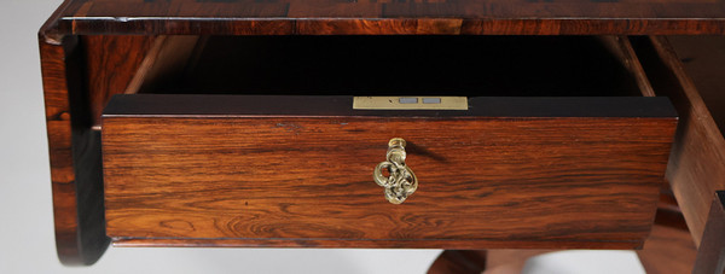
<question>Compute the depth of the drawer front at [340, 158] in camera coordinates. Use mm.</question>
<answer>906</answer>
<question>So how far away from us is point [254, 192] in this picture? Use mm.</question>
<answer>924</answer>
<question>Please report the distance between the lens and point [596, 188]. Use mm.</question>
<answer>928</answer>
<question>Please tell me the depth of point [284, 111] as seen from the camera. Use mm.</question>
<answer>893</answer>
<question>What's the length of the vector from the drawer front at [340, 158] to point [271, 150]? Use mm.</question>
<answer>43</answer>
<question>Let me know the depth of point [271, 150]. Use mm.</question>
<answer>904</answer>
